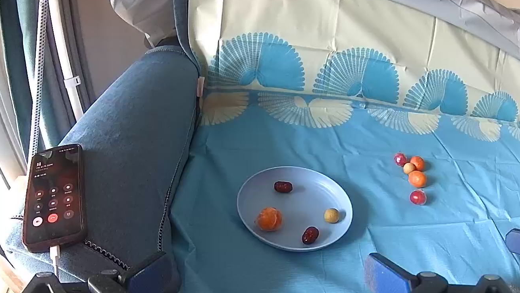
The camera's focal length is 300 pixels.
In this gripper camera view, is the pale blue plate at [316, 193] too wide to fit between fingers that open to 0.09 meters? Reply YES or NO.
YES
Moving the orange fruit at [270, 218] horizontally to reach the blue cloth at [482, 191]: right or left?
right
When the pale blue plate at [316, 193] is moved to the blue cloth at [482, 191], does it go right or left in the photo?
right
For the blue cloth at [482, 191] to end up at the dark red date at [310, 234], does it shift right or left?
left
